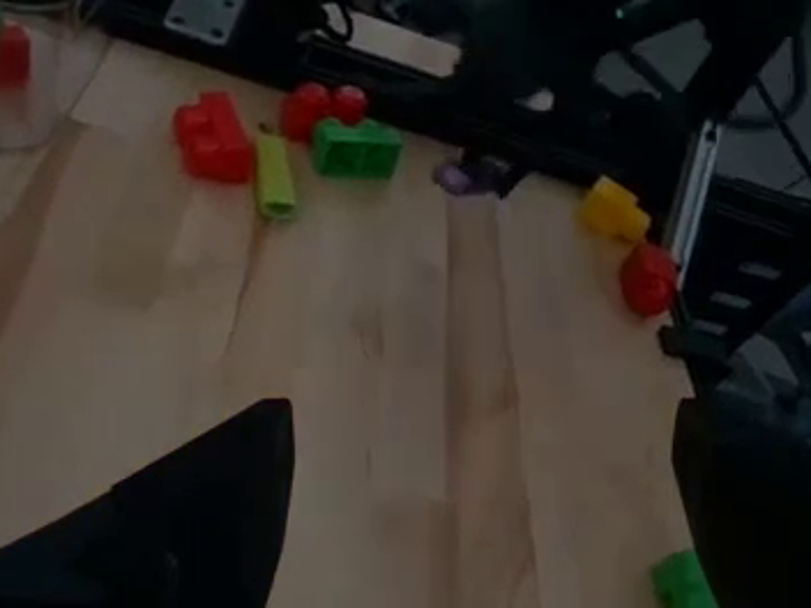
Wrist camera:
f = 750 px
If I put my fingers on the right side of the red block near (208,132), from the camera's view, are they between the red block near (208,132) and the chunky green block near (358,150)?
yes

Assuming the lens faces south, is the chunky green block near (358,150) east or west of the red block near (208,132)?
west

